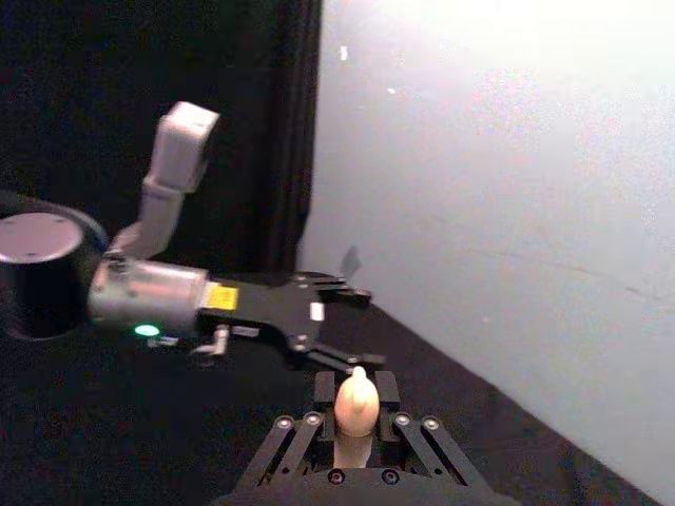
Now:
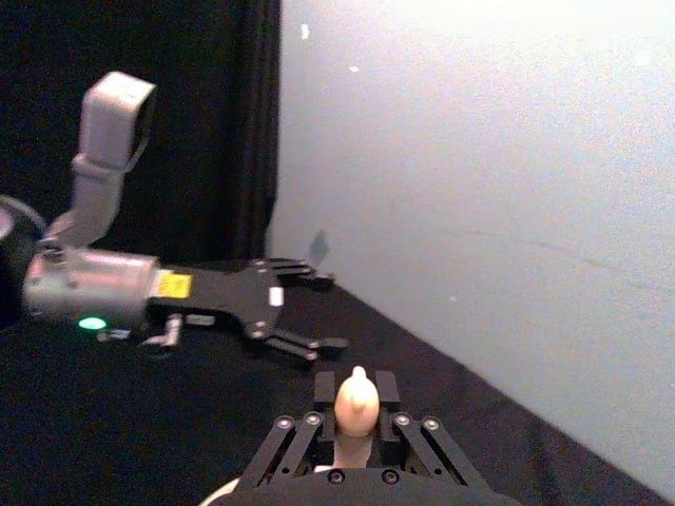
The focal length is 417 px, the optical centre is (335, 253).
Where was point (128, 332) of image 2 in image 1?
[176, 340]
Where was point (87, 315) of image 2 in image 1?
[142, 323]
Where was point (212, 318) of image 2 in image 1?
[257, 330]
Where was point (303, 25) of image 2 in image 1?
[342, 47]
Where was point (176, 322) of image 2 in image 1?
[223, 332]
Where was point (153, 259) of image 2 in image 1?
[204, 272]
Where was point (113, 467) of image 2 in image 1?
[157, 465]
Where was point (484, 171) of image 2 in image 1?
[519, 193]
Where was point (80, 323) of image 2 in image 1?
[136, 329]
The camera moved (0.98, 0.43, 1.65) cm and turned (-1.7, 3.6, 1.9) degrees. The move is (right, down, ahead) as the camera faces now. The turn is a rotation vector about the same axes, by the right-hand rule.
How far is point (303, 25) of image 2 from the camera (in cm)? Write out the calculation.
Same point in image 1: (342, 47)
Lens distortion: small
With the camera's turn undone = (342, 47) rotated by (1.7, -3.6, -1.9) degrees = (309, 31)
Disparity in x = 309 - 303 = 6 px, too small to triangulate
Estimated depth ≈ 80.1 cm
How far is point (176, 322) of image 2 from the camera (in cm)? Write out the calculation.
Same point in image 1: (223, 332)
Lens distortion: small
With the camera's turn undone = (223, 332) rotated by (1.7, -3.6, -1.9) degrees = (198, 325)
Disparity in x = 198 - 176 = 22 px
Pixels from centre = 198 - 335 = -137 px
Depth = (focal length × move right - pixels from centre × move ahead) / disparity = (417 × 0.98 - (-137) × 1.65) / 22 = (408.66 - (-226.05)) / 22 = 634.71 / 22 = 28.9 cm
